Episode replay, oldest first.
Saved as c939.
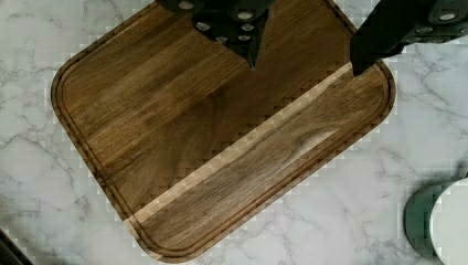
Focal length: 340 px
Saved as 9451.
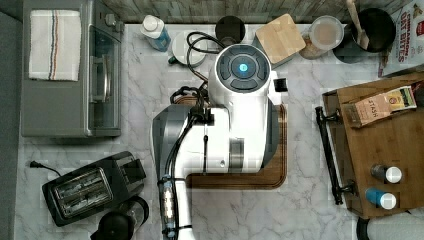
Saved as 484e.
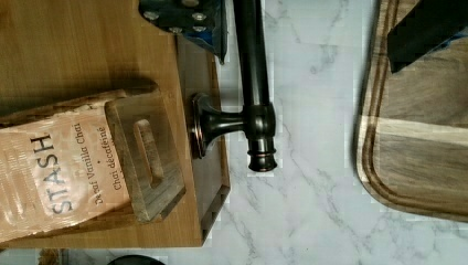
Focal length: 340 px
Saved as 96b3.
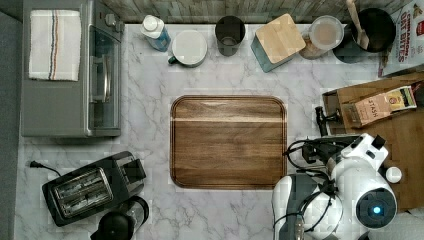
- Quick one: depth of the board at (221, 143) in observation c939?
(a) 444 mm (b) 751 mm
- (a) 444 mm
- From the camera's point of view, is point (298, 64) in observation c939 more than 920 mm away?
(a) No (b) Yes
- (a) No
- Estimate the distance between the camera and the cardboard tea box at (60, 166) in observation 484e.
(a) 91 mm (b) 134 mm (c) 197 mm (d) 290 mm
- (c) 197 mm
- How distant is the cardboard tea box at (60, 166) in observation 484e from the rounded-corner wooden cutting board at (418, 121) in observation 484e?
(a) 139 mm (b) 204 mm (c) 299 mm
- (c) 299 mm
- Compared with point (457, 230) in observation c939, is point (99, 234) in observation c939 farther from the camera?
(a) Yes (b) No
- (a) Yes
